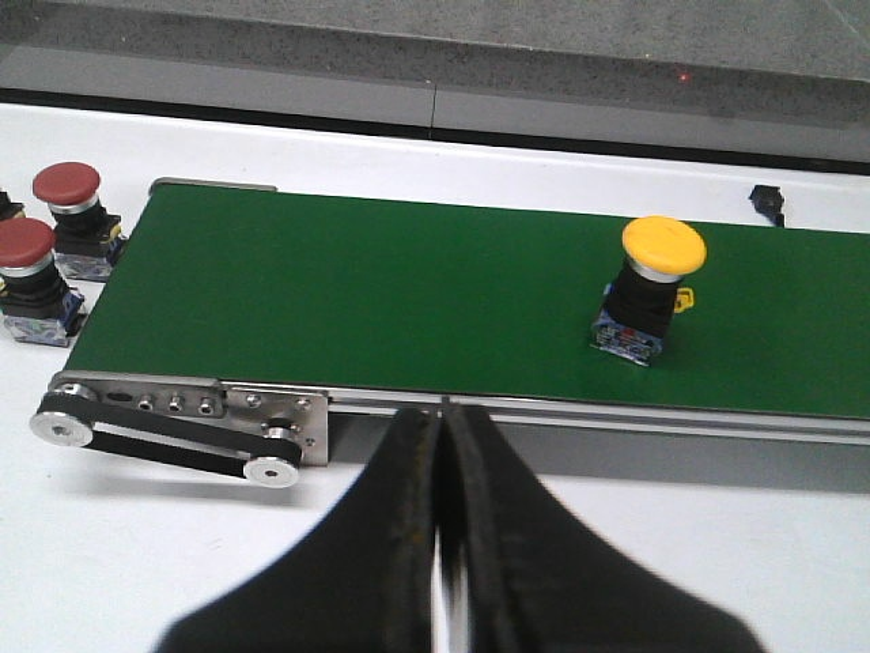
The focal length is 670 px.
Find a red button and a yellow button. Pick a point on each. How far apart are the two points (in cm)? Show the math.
Red button: at (64, 184), depth ≈ 40.5 cm
Yellow button: at (662, 244), depth ≈ 31.9 cm
Gap in the image plane ≈ 33.4 cm
Depth gap = 40.5 - 31.9 = 8.6 cm
Distance = √(gap in the image plane² + depth gap²) = √(33.4² + 8.6²) = 34.5 cm
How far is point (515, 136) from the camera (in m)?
0.607
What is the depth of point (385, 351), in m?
0.345
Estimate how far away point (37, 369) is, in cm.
40.1
